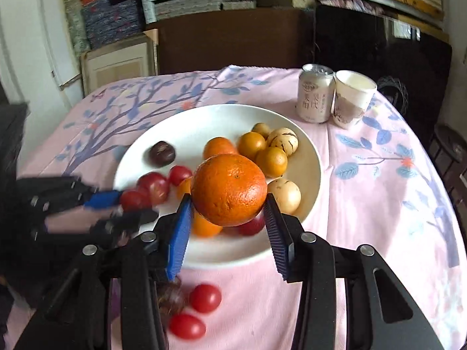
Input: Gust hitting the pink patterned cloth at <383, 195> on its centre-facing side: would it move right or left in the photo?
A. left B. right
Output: B
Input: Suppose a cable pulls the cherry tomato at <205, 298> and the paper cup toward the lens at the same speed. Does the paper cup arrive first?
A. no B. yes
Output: A
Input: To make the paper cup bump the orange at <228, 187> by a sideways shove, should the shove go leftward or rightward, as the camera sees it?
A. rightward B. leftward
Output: B
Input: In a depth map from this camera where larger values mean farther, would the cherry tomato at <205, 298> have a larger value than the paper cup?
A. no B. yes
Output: A
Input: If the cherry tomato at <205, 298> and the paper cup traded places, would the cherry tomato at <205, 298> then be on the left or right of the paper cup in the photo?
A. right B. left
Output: A
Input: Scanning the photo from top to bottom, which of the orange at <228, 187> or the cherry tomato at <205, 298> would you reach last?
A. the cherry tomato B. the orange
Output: A
